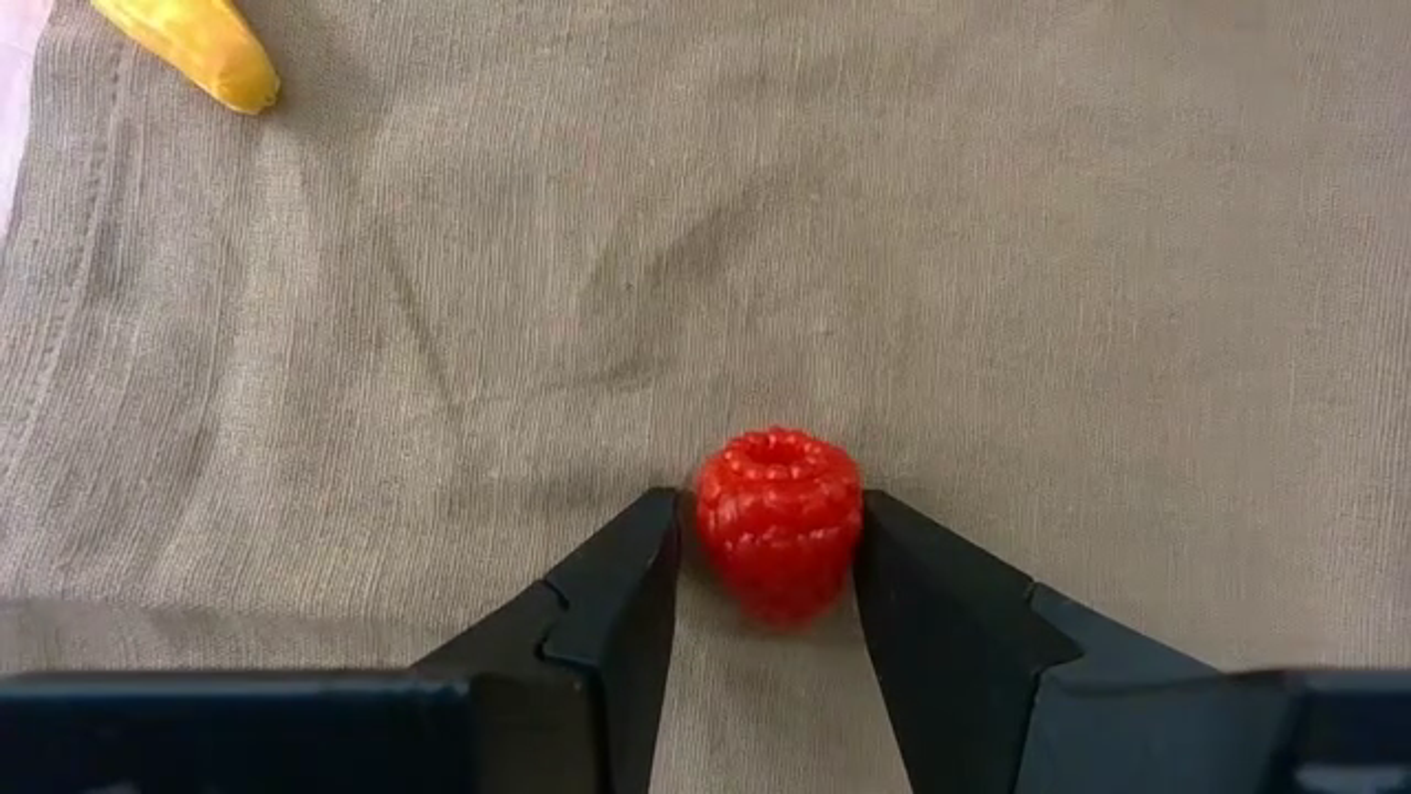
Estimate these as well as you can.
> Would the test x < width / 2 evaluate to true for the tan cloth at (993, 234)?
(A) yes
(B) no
B
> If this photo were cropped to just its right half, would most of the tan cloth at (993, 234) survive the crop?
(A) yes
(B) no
A
